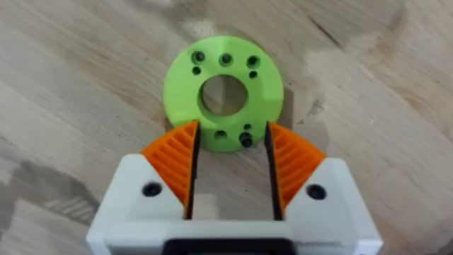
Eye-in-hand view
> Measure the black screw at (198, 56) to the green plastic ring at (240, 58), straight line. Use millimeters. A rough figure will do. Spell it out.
Twenty-nine millimetres
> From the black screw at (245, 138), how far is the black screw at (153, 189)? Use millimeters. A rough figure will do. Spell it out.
One hundred one millimetres
